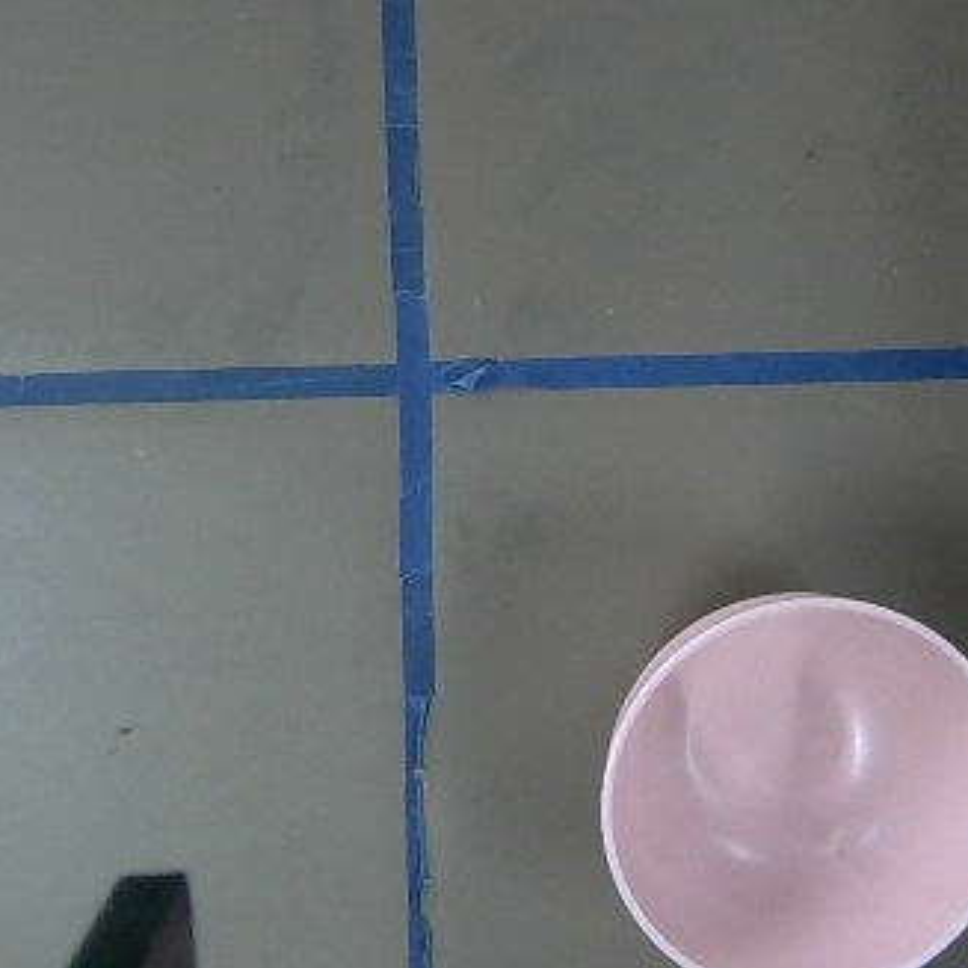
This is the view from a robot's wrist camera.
Estimate how much forward motion is left before the fingertips draw level with the bowl at (812, 800). Report lengths in cm.
About 27.0 centimeters
How much left-right adjustment before the fingers are lined up with the bowl at (812, 800) (cm)?
Right: 8.5 centimeters
